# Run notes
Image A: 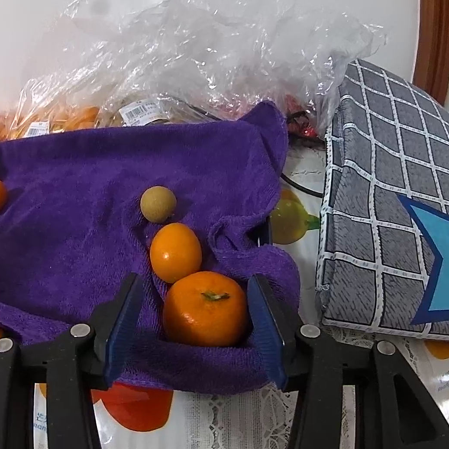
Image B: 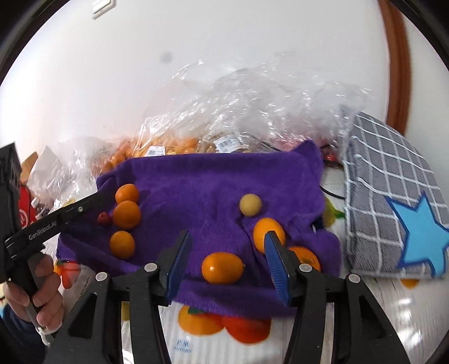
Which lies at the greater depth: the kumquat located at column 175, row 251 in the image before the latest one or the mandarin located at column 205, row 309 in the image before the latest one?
the kumquat
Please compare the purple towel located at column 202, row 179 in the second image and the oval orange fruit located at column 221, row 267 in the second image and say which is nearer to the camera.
the oval orange fruit
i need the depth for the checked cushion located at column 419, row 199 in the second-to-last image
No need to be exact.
roughly 17 cm
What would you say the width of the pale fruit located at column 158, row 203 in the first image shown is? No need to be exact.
roughly 3 cm
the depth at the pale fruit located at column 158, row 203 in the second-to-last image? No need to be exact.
roughly 19 cm
